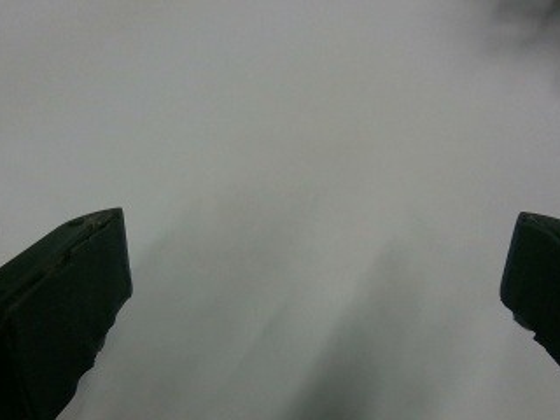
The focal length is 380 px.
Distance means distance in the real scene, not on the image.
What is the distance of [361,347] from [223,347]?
0.05 m

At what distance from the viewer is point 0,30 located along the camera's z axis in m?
0.24

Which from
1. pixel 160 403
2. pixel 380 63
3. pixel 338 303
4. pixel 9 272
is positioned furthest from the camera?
pixel 380 63

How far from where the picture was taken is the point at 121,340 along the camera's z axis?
141 mm

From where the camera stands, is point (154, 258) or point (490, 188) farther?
point (490, 188)

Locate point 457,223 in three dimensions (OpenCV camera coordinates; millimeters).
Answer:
(83, 6, 177)

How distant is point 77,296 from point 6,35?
24.8 centimetres

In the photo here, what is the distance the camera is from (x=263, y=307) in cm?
15.1

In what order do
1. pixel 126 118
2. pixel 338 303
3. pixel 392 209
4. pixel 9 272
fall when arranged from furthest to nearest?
pixel 126 118
pixel 392 209
pixel 338 303
pixel 9 272

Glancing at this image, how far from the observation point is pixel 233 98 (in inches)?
8.42

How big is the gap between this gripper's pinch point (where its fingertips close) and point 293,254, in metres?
0.05

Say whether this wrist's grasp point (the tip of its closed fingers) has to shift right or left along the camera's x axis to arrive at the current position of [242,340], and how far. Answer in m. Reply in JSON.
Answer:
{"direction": "left", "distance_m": 0.024}

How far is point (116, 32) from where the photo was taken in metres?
0.24

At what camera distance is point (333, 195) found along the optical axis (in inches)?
7.15

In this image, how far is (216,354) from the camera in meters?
0.14

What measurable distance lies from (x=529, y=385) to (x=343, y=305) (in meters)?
0.07

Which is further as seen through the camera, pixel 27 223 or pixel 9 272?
pixel 27 223

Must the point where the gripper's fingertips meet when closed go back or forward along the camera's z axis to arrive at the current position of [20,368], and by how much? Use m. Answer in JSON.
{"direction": "back", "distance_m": 0.056}

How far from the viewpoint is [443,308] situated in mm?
154

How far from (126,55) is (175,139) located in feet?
0.26

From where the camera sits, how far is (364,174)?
18.9 centimetres

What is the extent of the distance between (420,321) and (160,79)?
187 millimetres

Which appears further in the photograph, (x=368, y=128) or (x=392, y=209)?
(x=368, y=128)

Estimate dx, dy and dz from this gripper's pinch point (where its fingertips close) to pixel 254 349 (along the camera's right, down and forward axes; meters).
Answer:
(-0.019, 0.045, 0.029)

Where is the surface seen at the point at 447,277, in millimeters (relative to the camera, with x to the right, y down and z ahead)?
(71, 29, 162)

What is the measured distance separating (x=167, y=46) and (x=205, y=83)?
1.72 inches

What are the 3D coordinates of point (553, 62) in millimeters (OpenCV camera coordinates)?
(180, -97, 247)
